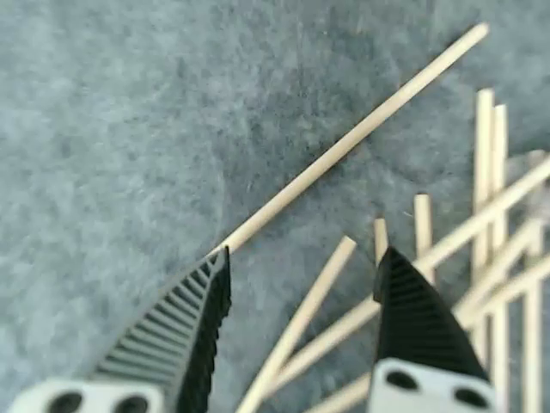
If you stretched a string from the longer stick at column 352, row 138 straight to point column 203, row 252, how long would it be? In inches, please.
About 3.0 inches.
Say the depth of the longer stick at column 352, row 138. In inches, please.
About 6.0 inches.
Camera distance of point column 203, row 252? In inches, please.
About 6.2 inches.
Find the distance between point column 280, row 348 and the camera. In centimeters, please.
About 16.1 centimeters.
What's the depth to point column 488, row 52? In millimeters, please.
About 150 millimeters.
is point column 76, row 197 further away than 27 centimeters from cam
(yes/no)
No.
